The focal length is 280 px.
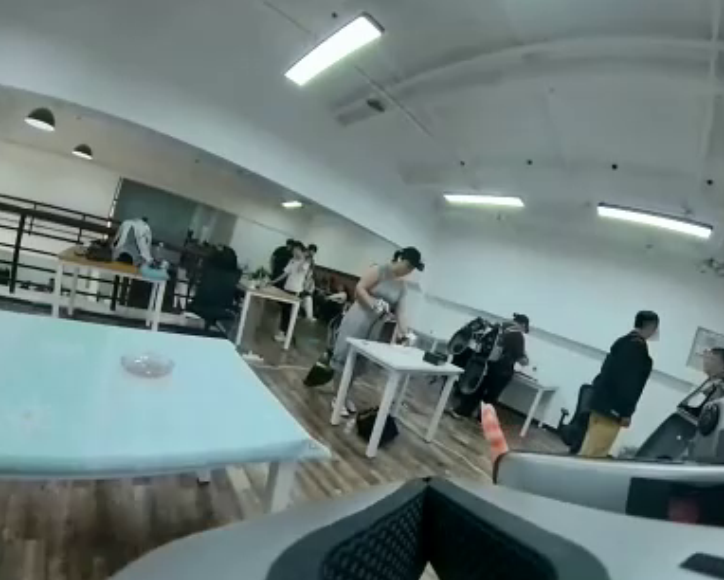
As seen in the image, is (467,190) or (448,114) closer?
(448,114)

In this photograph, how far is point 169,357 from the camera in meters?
0.878

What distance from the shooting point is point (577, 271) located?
3343mm

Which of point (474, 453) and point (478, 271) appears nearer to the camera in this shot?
point (474, 453)

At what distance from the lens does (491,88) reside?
229.9 centimetres

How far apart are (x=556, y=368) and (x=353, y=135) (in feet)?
14.373

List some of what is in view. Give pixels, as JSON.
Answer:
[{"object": "table", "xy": [36, 416]}, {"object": "shrimp", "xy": [491, 431]}]

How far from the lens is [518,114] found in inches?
96.65

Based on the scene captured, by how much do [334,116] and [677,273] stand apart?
4933 millimetres

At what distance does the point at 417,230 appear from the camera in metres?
5.160

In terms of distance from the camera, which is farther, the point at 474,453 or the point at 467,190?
the point at 467,190

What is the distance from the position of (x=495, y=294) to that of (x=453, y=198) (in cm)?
164.8

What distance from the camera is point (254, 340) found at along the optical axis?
3.662 meters

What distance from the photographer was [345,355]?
227.3 cm

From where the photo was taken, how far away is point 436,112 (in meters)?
3.020

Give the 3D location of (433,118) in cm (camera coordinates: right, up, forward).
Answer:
(75.4, 204.1, 314.6)

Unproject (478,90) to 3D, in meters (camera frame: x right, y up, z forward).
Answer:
(1.006, 1.951, 2.383)

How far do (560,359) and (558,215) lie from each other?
7.108 feet
